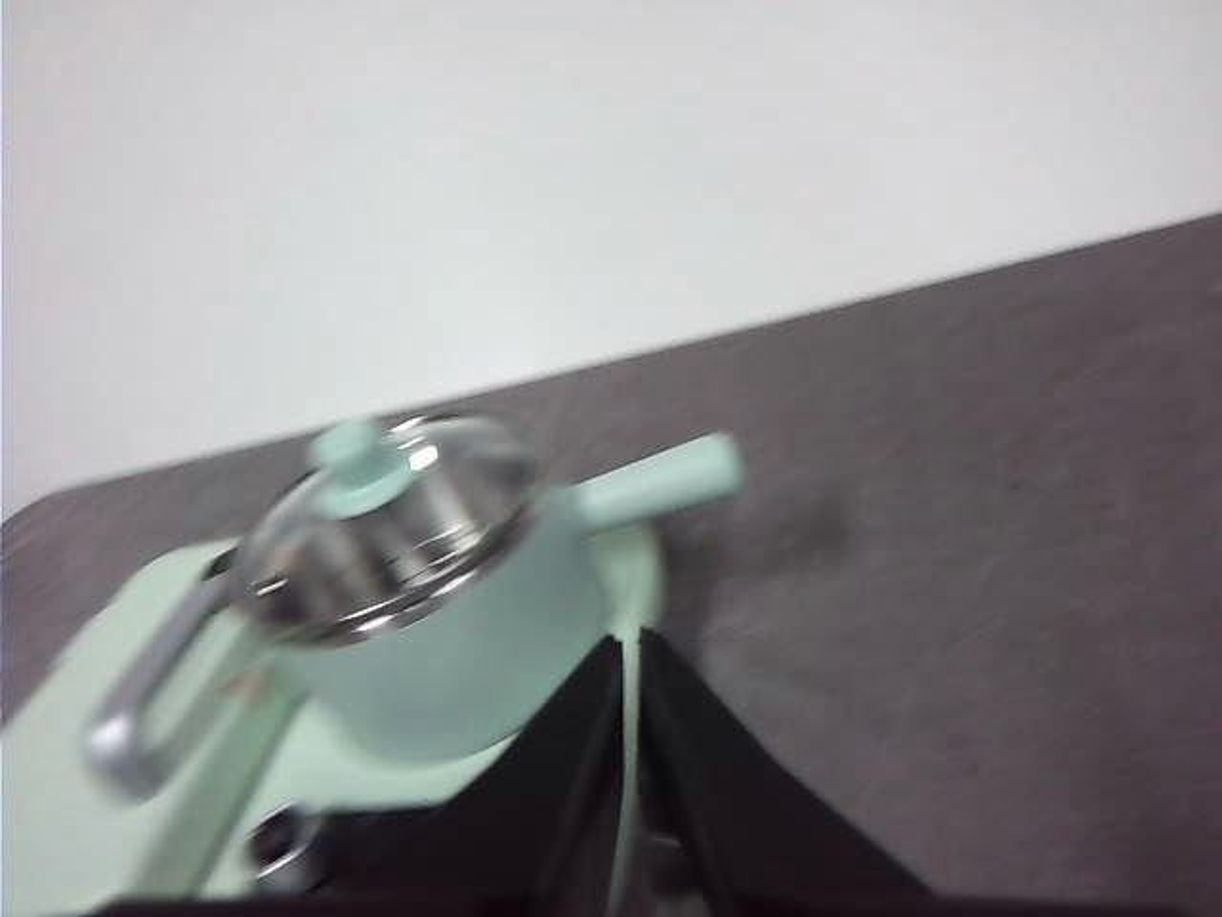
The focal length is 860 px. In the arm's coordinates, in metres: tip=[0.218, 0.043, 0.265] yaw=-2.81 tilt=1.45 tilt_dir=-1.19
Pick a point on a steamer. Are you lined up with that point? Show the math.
Steamer: at (449, 642)
Going straight down, the gripper lands: below the image
Error right in the image: about -0.123 m
Error up in the image: about 0.177 m
Image right, in the arm's axes = (cos(yaw), sin(yaw)) = (cos(-2.81), sin(-2.81)) = (-0.946, -0.326)
Image up, in the arm's axes = (-sin(yaw), cos(yaw)) = (0.326, -0.946)
Move = error right * image right + error up * image up = -0.123 * (-0.946, -0.326) + 0.177 * (0.326, -0.946) = (0.174, -0.127) m
Goal = tip + move = (0.218, 0.043) + (0.174, -0.127) = (0.392, -0.084) m
Distance to move = sqrt(0.174^2 + (-0.127)^2) = 0.215 m
Lined up (within 0.02 m)? 0.215 >= 0.02, so no
